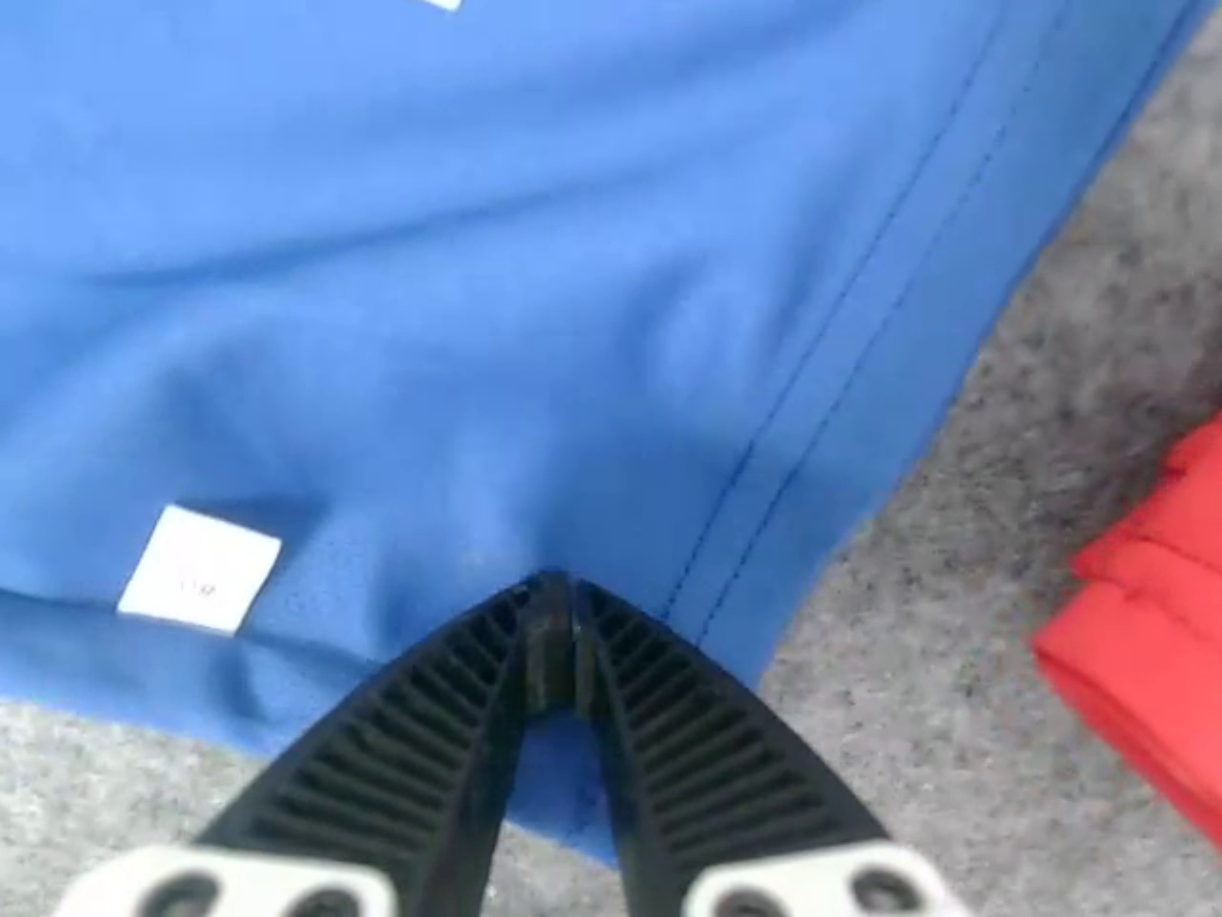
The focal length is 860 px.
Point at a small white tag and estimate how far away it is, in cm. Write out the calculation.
Location: (197, 568)
Endpoints: (142, 555), (256, 594)
Size in the image = √((256 - 142)² + (594 - 555)²) = 120 px
Physical size ≈ 1.6 cm
Distance from the camera = focal length · physical size / size in the image = 860 · 1.6 / 120 = 11.5 cm
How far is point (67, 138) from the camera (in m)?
0.108
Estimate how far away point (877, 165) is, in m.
0.112
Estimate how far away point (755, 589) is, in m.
0.124
